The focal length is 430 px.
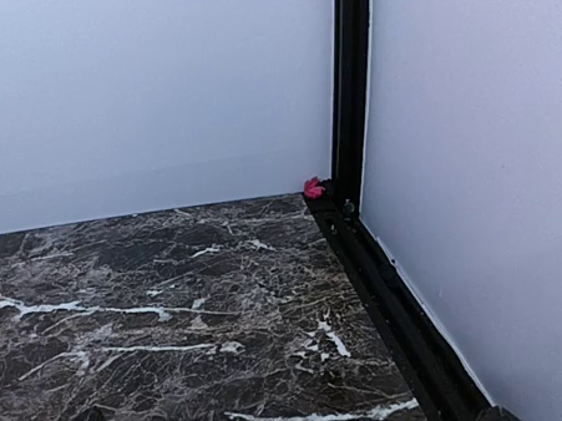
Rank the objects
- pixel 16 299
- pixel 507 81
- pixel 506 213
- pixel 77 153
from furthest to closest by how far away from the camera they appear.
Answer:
pixel 77 153
pixel 16 299
pixel 506 213
pixel 507 81

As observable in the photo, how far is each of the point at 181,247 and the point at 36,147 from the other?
8.18 inches

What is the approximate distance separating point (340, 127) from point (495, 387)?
0.318 m

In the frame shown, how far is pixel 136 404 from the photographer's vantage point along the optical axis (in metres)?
0.242

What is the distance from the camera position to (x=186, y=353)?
282 mm

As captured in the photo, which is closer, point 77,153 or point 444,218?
point 444,218

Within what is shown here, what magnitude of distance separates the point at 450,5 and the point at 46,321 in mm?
398

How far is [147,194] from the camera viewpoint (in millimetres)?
485

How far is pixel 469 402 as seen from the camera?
0.810ft

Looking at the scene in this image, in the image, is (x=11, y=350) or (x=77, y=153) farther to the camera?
(x=77, y=153)

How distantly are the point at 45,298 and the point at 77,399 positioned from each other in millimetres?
125

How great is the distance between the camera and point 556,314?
0.691 ft

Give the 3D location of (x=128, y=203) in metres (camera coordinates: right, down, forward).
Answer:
(-0.179, -0.009, 0.483)

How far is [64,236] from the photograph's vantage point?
1.384ft

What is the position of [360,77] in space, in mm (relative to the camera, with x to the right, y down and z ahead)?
(86, -145, 445)

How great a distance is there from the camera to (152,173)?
18.70 inches

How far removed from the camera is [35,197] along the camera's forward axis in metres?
0.446

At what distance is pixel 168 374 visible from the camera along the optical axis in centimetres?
26.5

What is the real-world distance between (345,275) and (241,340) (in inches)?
4.32

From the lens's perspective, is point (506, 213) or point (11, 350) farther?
point (11, 350)

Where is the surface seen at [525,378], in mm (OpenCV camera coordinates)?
(163, 111, 237)

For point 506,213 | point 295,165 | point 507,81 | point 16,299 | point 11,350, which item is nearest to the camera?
point 507,81

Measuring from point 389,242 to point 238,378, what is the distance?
244mm
